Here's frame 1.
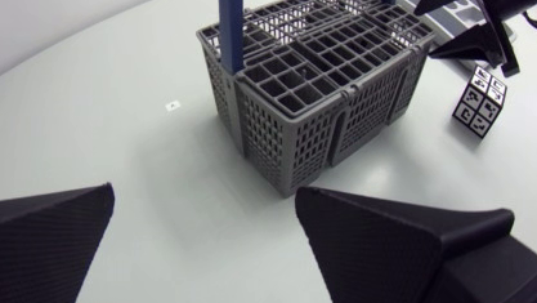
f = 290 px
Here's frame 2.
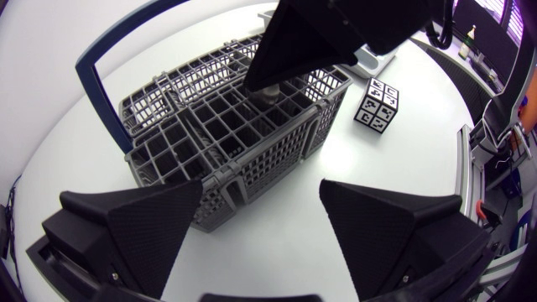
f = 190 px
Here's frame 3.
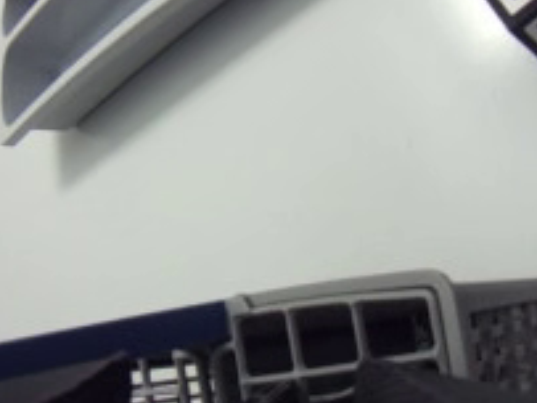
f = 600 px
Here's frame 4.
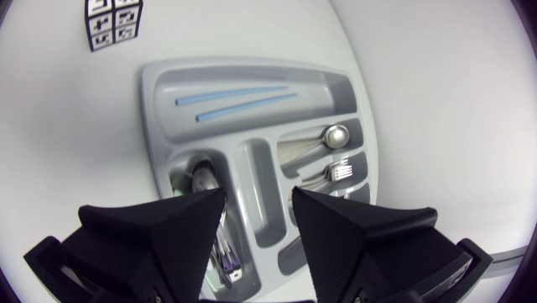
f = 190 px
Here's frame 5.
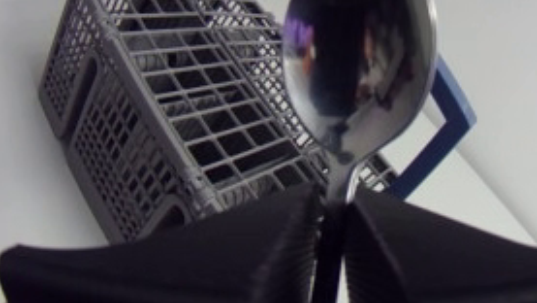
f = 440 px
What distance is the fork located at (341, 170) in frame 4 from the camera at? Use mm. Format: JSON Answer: {"result_mm": 340}
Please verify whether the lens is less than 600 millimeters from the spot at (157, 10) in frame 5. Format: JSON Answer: {"result": true}
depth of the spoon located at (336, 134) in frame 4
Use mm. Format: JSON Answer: {"result_mm": 338}
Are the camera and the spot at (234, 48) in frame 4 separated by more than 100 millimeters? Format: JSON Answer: {"result": true}
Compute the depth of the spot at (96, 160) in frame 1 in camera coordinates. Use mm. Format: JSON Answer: {"result_mm": 313}
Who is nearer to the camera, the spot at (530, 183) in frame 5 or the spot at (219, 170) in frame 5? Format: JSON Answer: {"result": "spot at (219, 170) in frame 5"}
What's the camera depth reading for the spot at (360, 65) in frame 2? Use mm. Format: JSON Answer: {"result_mm": 338}
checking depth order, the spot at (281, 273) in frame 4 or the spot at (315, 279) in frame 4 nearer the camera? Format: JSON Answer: {"result": "spot at (315, 279) in frame 4"}
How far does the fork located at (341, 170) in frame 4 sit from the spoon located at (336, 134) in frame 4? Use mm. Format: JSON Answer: {"result_mm": 71}
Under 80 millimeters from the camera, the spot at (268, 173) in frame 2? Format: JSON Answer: {"result": false}
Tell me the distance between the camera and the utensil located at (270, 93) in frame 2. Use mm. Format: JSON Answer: {"result_mm": 161}
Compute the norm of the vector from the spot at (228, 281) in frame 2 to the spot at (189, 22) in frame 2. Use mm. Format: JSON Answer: {"result_mm": 747}
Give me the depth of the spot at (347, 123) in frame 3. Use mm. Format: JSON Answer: {"result_mm": 282}
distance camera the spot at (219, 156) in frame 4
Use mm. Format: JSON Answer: {"result_mm": 180}
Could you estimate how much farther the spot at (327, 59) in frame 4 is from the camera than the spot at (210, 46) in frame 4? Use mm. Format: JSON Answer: {"result_mm": 181}
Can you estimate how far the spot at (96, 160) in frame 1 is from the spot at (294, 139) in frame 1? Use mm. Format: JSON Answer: {"result_mm": 251}
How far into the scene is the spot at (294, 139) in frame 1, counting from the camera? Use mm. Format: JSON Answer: {"result_mm": 210}
